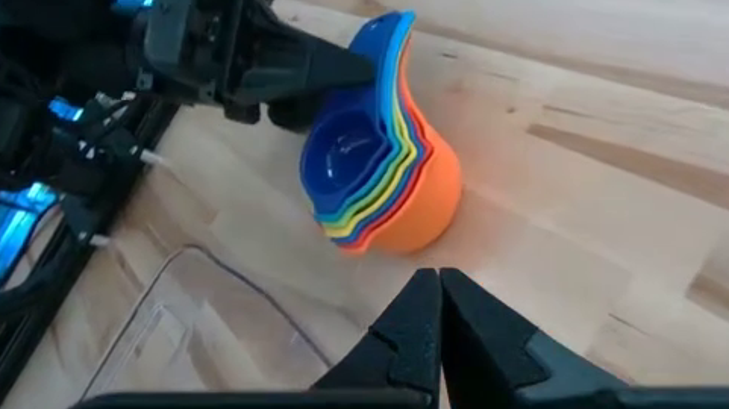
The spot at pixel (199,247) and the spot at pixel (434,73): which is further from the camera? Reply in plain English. The spot at pixel (199,247) is further away.
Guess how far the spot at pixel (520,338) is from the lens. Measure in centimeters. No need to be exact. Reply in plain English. The camera is 7 cm from the spot at pixel (520,338).
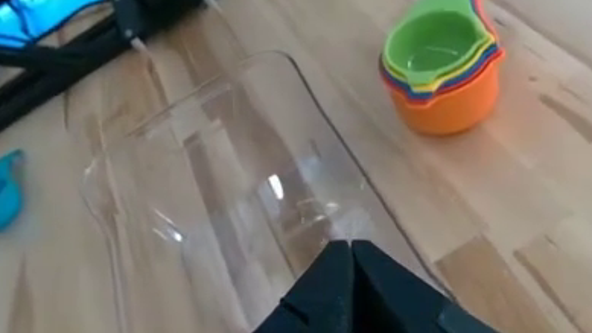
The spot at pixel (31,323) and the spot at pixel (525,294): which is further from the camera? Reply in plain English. The spot at pixel (31,323) is further away.
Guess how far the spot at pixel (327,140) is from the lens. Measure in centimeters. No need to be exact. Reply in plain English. The camera is 42 cm from the spot at pixel (327,140).
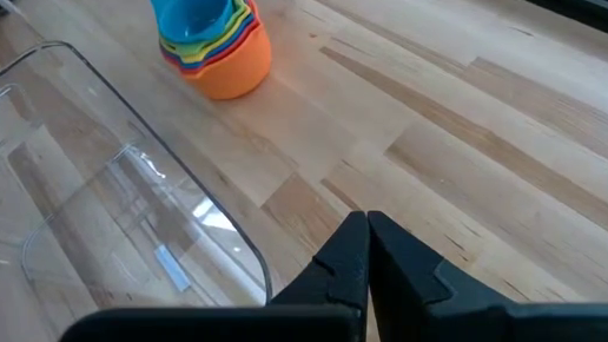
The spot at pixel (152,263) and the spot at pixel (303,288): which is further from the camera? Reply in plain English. The spot at pixel (152,263) is further away.
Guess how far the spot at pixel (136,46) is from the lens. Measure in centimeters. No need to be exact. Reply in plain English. The camera is 41 cm from the spot at pixel (136,46).
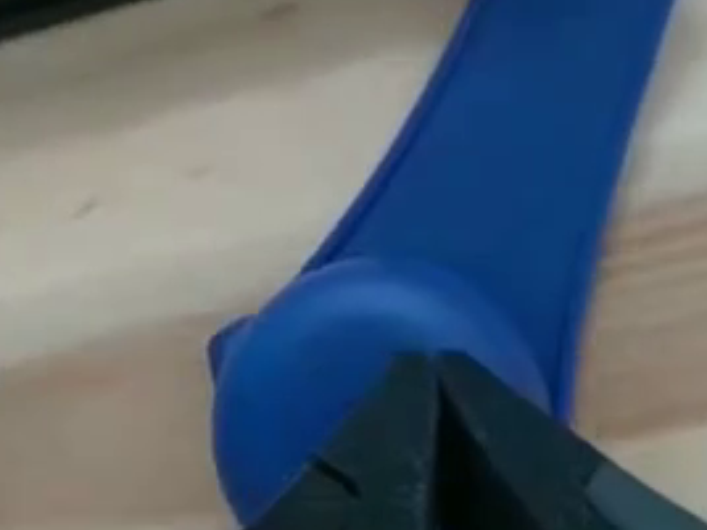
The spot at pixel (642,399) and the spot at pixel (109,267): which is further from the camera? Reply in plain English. The spot at pixel (109,267) is further away.
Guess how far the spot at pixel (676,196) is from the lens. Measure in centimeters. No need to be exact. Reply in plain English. The camera is 13 cm from the spot at pixel (676,196).
